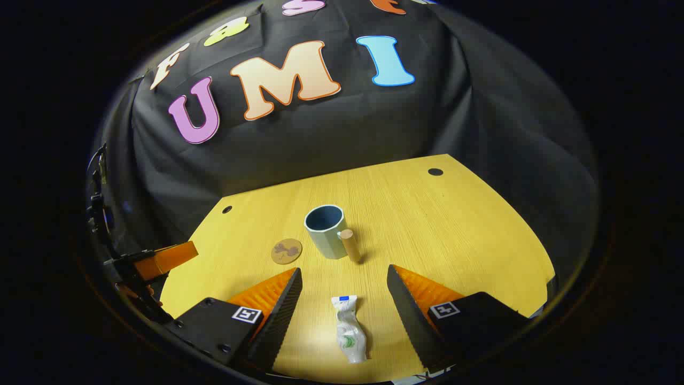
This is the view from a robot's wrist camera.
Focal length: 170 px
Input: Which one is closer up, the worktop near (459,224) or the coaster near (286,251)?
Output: worktop
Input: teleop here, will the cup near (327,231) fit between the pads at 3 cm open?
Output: no
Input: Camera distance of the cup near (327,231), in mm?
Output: 301
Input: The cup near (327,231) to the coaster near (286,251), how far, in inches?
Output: 6.7
